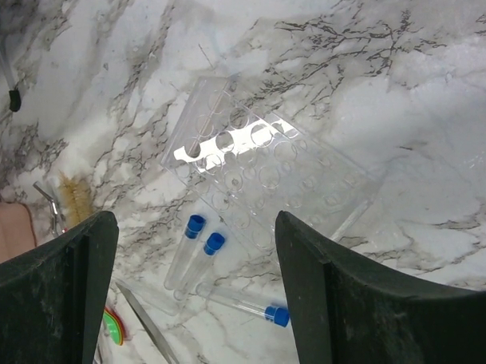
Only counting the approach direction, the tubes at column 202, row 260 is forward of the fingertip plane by 2.2 inches.
